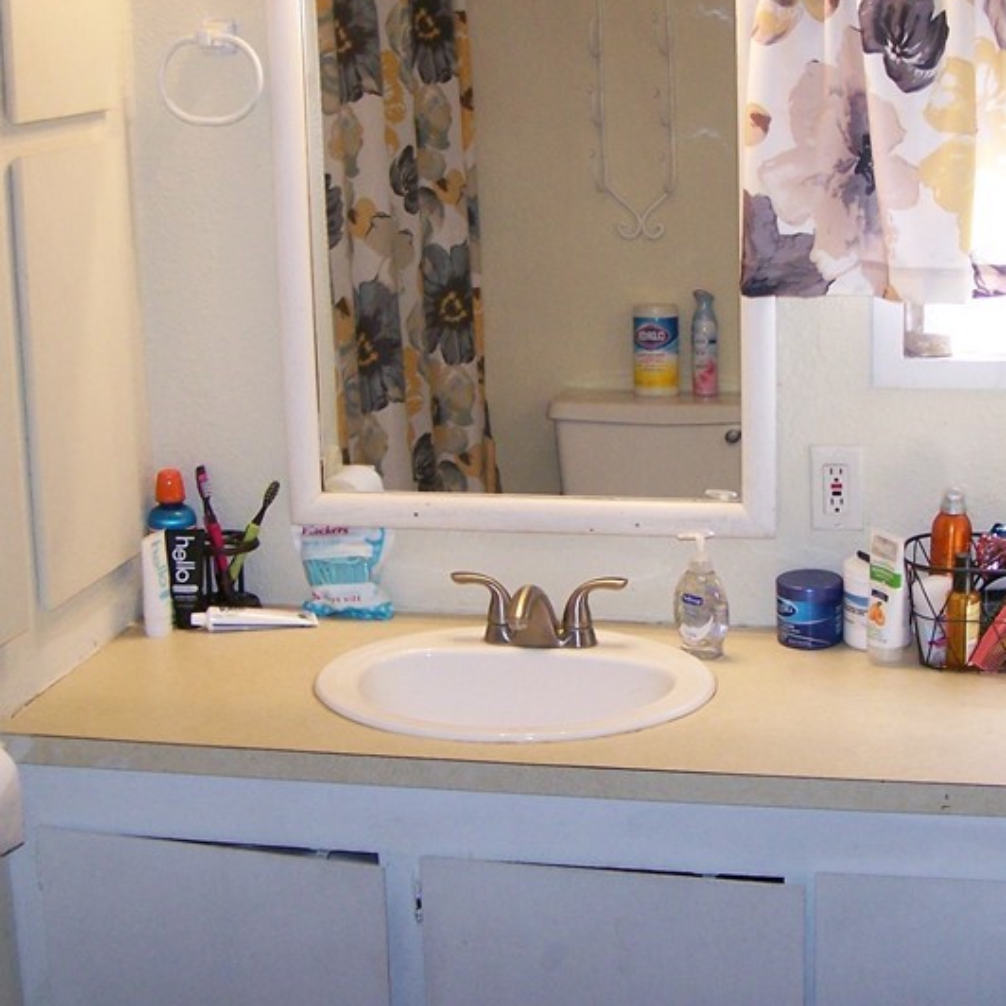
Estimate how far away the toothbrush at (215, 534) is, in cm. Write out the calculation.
Edges: (200, 464), (229, 602)
Real size across the line of sight ≈ 19.6 cm
Apparent size = √((229 − 200)² + (602 − 464)²) = 141 px
Focal length ≈ 2120 px
Distance from the camera = focal length × real size / apparent size = 2120 × 19.6 / 141 = 294.7 cm
